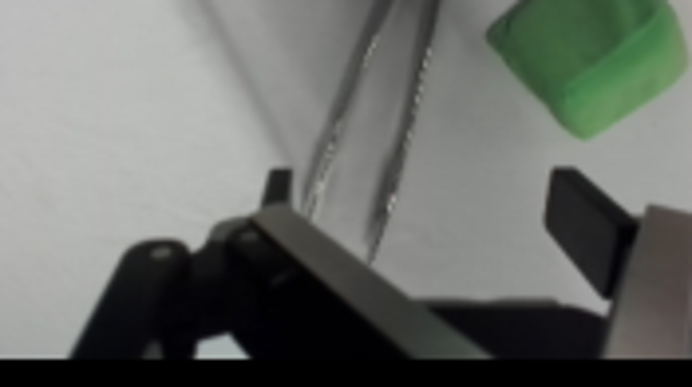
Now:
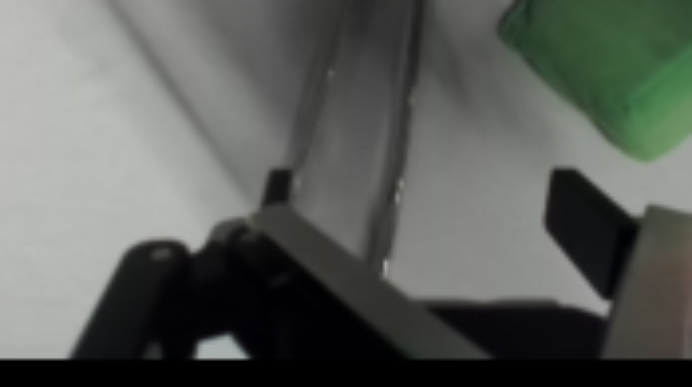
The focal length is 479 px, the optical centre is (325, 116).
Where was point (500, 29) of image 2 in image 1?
[488, 36]
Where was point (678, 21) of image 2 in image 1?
[601, 40]
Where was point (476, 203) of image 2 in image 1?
[461, 160]
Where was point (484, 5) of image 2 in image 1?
[478, 18]
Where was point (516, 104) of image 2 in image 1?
[495, 90]
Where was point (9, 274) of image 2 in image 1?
[119, 180]
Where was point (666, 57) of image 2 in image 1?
[591, 62]
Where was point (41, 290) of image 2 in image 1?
[140, 195]
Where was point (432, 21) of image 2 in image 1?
[442, 26]
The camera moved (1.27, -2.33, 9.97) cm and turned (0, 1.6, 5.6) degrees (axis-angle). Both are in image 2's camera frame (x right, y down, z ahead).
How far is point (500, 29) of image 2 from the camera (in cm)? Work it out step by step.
Match in image 1: (488, 36)
Lens distortion: small
With the camera's turn undone = (488, 36) rotated by (0, -1.6, -5.6) degrees = (465, 22)
Parallax in x = 465 − 500 = -35 px
Pixels from centre = 465 − 325 = 140 px
Depth = (focal length × move right − pixels from centre × move ahead) / parallax = (479 × 1.27 − 140 × 9.97) / (-35) = (608.33 − 1395.8) / (-35) = -787.47 / (-35) = 22.5 cm
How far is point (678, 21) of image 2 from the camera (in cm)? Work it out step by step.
Match in image 1: (601, 40)
Lens distortion: small
With the camera's turn undone = (601, 40) rotated by (0, -1.6, -5.6) degrees = (575, 16)
Parallax in x = 575 − 678 = -103 px
Pixels from centre = 575 − 325 = 250 px
Depth = (focal length × move right − pixels from centre × move ahead) / parallax = (479 × 1.27 − 250 × 9.97) / (-103) = (608.33 − 2492.5) / (-103) = -1884.17 / (-103) = 18.3 cm
